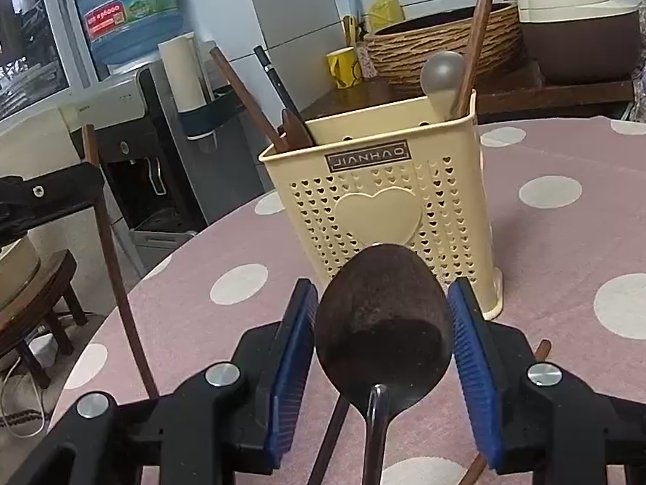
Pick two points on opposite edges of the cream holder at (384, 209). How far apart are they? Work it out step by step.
Actual span: about 13.2 cm
Edge pixels: (296, 231), (486, 203)
Span in pixels = sqrt((486 - 296)^2 + (231 - 203)^2) = 192 px
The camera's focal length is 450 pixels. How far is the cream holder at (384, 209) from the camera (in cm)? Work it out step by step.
Distance from the camera = focal length * actual span / span in pixels = 450 * 13.2 / 192 = 30.9 cm
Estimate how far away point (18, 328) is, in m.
0.448
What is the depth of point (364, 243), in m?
0.302
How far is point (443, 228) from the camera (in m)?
0.286
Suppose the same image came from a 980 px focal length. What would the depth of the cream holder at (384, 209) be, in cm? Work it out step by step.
Distance from the camera = focal length * actual span / span in pixels = 980 * 13.2 / 192 = 67.4 cm
